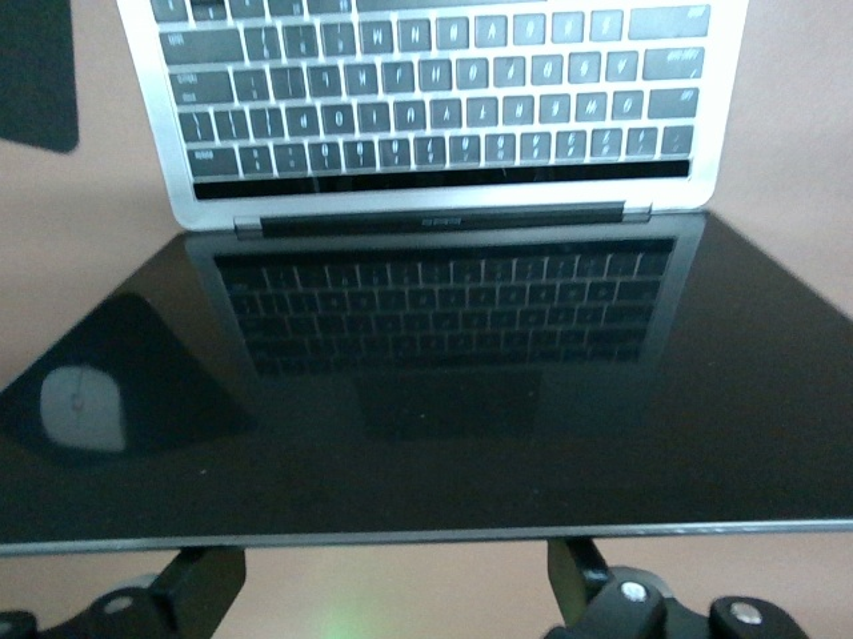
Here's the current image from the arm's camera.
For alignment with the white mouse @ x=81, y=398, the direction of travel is left.
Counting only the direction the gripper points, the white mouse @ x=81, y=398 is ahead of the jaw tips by 0.4 inches.
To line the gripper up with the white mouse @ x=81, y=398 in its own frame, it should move 4.2 inches to the left and 1.4 inches up.
